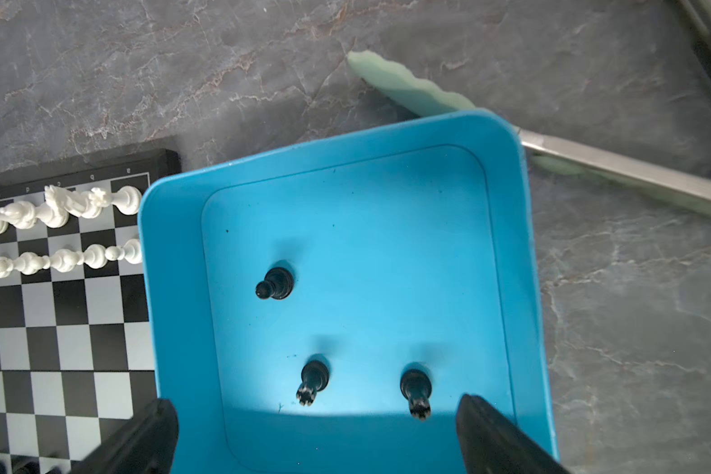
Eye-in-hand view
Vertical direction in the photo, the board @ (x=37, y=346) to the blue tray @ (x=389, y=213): up.
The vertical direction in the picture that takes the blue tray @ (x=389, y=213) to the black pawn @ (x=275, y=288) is down.
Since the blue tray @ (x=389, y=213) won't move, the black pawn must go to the right in the image to meet it.
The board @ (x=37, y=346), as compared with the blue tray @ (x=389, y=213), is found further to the left in the image.
